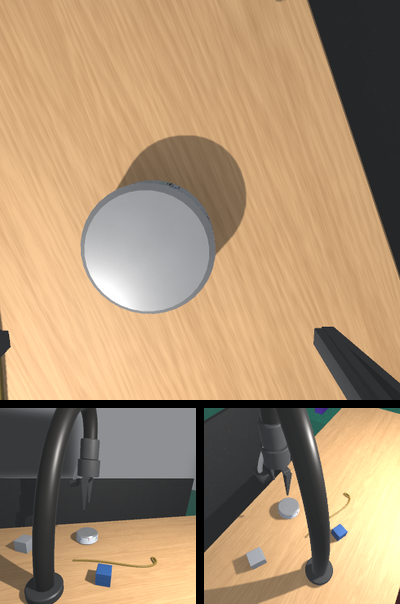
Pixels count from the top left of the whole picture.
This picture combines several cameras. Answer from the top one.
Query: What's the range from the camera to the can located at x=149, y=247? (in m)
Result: 0.176 metres
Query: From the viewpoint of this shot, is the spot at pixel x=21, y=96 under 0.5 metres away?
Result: yes
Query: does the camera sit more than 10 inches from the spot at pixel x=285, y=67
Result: no
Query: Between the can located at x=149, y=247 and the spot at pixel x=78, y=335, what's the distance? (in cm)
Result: 10.8 centimetres
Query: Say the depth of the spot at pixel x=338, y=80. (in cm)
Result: 83.9 centimetres
